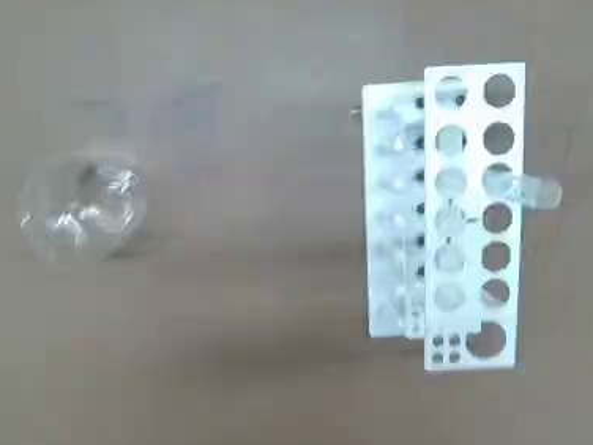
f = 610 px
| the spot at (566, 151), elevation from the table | 0.0 centimeters |
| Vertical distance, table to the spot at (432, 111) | 9.6 centimeters |
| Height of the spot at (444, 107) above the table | 9.7 centimeters |
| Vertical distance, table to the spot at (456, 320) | 9.6 centimeters |
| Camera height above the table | 53.5 centimeters |
